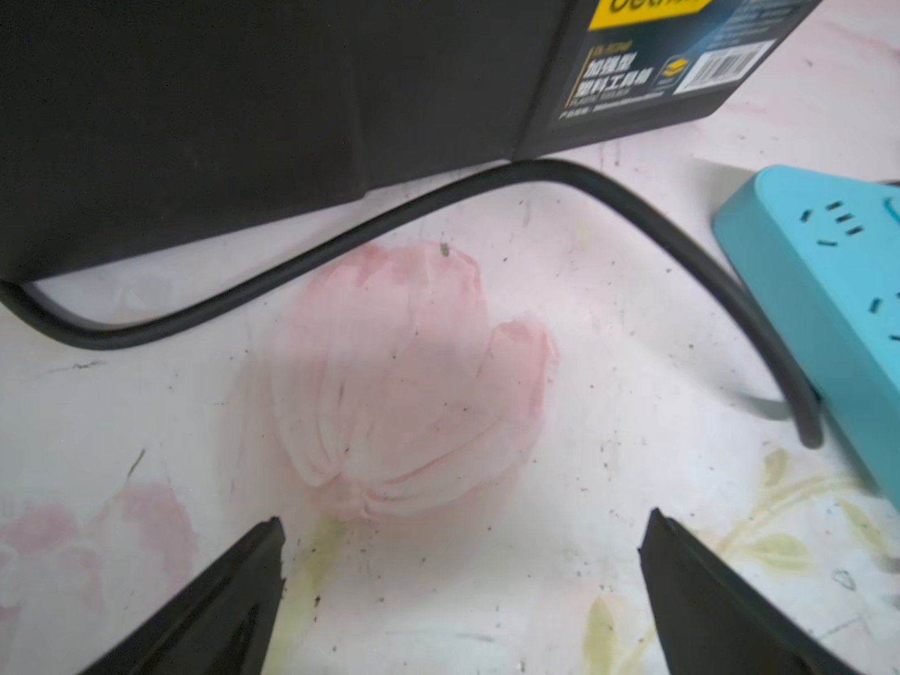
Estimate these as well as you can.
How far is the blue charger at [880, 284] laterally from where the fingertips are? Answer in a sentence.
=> The side-to-side move that centers the gripper on the blue charger at [880, 284] is 6.5 in to the right.
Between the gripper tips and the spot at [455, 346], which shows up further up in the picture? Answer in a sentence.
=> In the picture, the spot at [455, 346] appears further up.
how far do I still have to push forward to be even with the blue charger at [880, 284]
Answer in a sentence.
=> The gripper's remaining advance to be level with the blue charger at [880, 284] is 3.1 in.
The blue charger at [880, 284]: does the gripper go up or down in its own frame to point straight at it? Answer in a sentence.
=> For pointing at the blue charger at [880, 284], the required vertical shift in the end effector's frame is up.
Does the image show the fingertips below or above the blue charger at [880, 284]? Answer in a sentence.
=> The fingertips appear below the blue charger at [880, 284] in the image.
